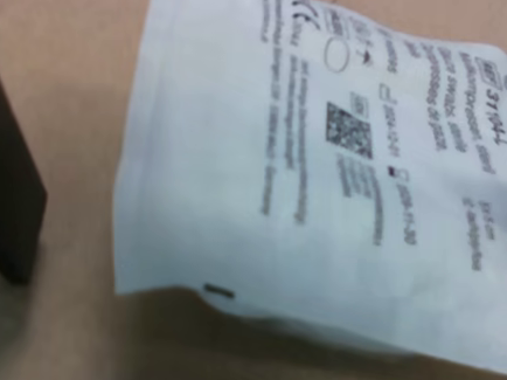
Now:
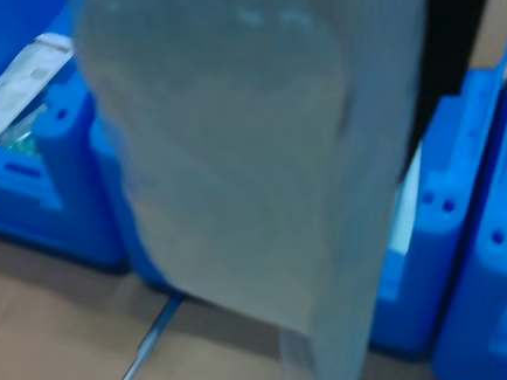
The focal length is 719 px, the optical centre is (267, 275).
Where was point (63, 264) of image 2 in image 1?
out of view
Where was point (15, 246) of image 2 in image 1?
out of view
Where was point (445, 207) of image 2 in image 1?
out of view
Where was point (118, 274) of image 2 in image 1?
out of view
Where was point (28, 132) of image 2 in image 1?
out of view
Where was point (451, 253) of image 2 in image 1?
out of view
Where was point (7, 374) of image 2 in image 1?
out of view
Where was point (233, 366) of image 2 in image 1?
out of view
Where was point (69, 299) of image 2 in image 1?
out of view
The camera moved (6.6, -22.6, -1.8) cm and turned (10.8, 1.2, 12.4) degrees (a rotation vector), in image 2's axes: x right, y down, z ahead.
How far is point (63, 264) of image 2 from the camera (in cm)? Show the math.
Same point in image 1: out of view, so can't triangulate
Estimated depth ≈ 38.5 cm
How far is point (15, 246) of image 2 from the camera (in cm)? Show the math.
Same point in image 1: out of view, so can't triangulate
Estimated depth ≈ 39.4 cm
